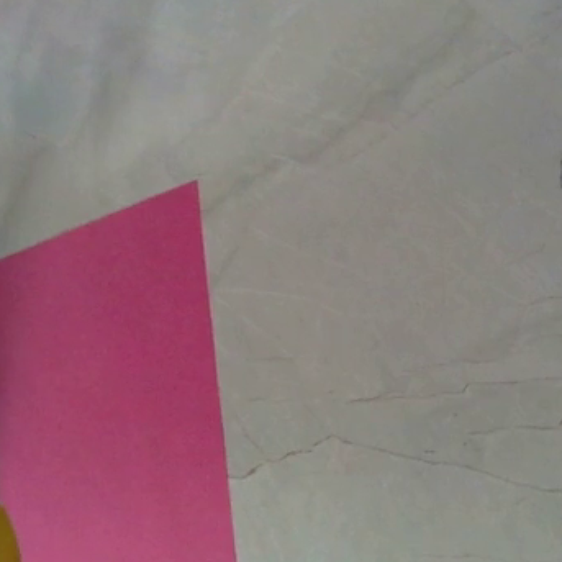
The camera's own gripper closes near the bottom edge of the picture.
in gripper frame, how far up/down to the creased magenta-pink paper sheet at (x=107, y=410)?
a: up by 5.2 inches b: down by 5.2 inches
b: down by 5.2 inches
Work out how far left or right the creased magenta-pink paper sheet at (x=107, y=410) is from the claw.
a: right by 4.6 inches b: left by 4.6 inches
b: left by 4.6 inches
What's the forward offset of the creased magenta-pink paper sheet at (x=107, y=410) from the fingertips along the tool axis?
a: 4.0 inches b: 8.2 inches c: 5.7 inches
b: 8.2 inches
